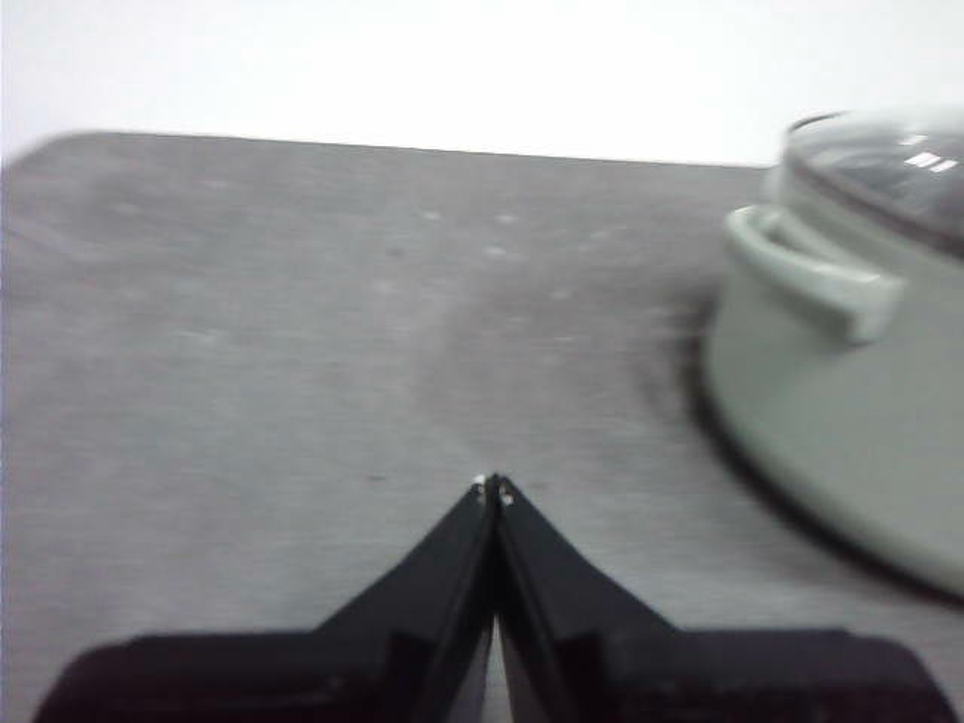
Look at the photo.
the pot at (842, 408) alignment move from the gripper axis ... right: 13.3 centimetres and down: 3.7 centimetres
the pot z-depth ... 26.2 centimetres
